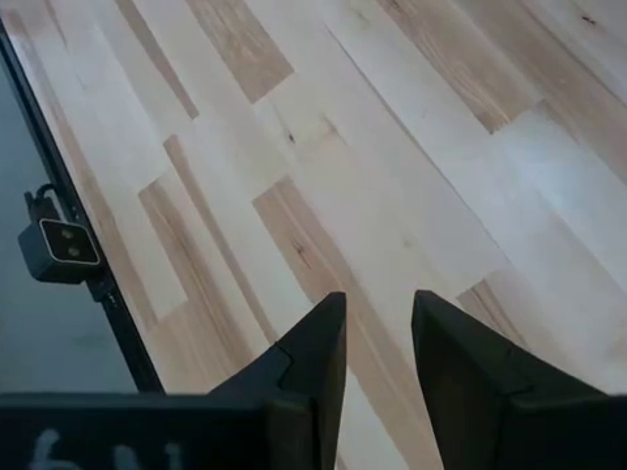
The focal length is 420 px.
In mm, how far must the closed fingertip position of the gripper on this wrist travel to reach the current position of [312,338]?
35

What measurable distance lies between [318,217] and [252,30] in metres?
0.19

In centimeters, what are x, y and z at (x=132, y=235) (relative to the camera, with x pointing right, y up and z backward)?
(-16.1, -0.1, -38.8)

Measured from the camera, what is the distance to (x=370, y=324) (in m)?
0.30

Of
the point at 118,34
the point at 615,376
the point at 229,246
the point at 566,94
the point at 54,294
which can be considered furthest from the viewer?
the point at 54,294

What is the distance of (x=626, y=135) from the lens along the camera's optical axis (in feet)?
0.88

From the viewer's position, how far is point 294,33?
370 millimetres

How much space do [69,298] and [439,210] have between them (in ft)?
4.92

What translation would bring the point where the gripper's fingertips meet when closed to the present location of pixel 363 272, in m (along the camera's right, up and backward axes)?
(0.020, -0.008, -0.203)

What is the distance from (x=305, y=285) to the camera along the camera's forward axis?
12.79 inches

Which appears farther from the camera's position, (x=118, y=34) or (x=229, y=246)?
(x=118, y=34)

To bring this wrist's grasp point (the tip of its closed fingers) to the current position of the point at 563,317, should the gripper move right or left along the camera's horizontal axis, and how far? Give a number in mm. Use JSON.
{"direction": "right", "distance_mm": 144}

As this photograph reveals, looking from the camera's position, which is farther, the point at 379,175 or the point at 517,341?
the point at 379,175

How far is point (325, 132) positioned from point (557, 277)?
0.20m

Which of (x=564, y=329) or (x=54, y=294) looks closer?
(x=564, y=329)

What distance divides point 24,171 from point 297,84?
1679 mm

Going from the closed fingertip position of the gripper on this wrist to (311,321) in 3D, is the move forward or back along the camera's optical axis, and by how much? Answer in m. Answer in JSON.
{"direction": "back", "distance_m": 0.022}

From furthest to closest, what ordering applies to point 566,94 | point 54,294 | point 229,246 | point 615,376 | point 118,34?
point 54,294
point 118,34
point 229,246
point 566,94
point 615,376

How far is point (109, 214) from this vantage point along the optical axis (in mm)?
402

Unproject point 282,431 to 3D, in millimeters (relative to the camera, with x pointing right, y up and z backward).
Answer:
(-3, -20, -43)

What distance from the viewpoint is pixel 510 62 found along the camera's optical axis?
0.30 meters

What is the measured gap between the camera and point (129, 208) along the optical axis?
39.4 cm

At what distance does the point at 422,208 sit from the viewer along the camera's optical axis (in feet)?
1.00

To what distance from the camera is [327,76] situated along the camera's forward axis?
351 millimetres

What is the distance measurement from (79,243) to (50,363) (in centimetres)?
133.2

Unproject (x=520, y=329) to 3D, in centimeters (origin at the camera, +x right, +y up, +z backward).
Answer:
(13.6, -6.2, -26.9)

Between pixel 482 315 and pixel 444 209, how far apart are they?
0.08 metres
